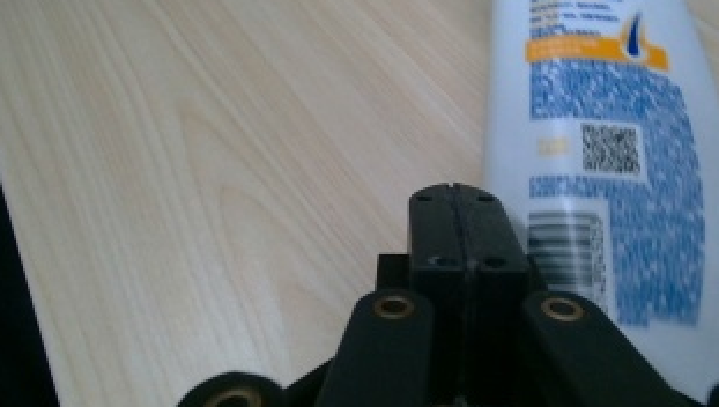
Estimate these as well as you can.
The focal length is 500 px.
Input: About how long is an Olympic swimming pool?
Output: An Olympic swimming pool is 50 metres long.
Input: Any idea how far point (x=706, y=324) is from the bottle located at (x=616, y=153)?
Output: Approximately 4.1 centimetres.
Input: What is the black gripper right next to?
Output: The gripper is right next to a white bottle with a printed label.
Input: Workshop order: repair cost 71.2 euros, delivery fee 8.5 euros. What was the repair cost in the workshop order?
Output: The repair cost was 71.2 euros.
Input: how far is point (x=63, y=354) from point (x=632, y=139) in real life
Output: Straight line: 16.7 centimetres.
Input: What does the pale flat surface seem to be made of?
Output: It seems to be made of wood or a wood-look laminate.
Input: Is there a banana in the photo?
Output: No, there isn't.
